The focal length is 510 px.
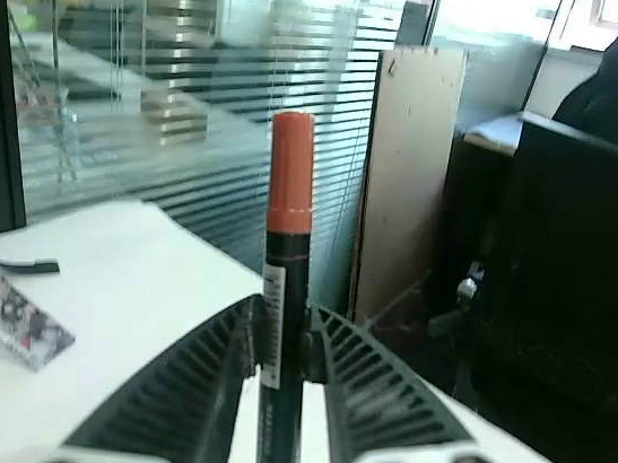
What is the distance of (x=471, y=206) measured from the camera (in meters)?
1.489

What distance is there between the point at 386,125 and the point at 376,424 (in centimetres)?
98.7

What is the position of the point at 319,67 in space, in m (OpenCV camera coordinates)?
(0.019, -0.305, 0.946)

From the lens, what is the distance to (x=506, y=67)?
145.7cm

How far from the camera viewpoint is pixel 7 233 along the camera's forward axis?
61.0 centimetres

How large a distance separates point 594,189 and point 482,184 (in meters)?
0.871

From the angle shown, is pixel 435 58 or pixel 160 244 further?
pixel 435 58

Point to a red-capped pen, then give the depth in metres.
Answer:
[292,185], 0.126 metres

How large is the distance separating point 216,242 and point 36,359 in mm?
493

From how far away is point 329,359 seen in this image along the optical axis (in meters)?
0.110

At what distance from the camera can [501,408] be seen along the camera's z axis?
76.8 centimetres

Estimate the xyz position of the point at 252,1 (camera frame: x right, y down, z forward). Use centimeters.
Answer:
(-8.7, -35.2, 78.2)

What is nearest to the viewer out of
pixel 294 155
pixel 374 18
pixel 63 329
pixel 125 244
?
pixel 294 155

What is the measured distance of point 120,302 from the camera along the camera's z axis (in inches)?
21.10

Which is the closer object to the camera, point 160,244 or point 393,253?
point 160,244

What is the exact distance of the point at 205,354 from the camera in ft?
0.349

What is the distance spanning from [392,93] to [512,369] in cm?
55.9

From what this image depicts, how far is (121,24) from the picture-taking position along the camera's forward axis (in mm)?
651
